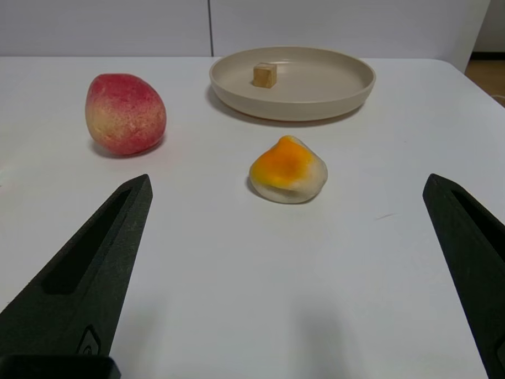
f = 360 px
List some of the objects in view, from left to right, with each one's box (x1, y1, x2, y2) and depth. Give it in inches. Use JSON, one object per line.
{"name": "red peach", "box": [86, 73, 166, 155], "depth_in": 12.7}
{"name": "beige plate", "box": [210, 46, 375, 121], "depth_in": 19.9}
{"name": "orange and white lump", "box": [249, 135, 328, 204], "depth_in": 11.4}
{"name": "small wooden cube", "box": [253, 63, 277, 88], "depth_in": 18.8}

